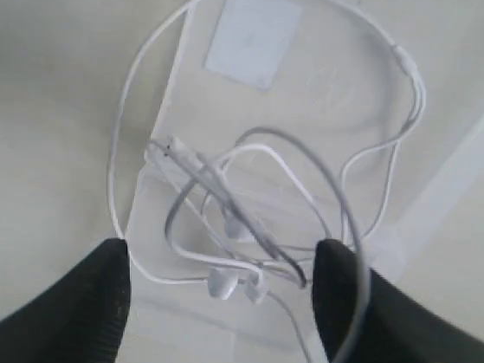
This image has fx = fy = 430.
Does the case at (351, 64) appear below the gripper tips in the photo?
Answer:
no
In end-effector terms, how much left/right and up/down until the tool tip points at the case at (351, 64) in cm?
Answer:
right by 4.6 centimetres / up by 4.9 centimetres
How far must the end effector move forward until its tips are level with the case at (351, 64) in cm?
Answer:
approximately 4.5 centimetres
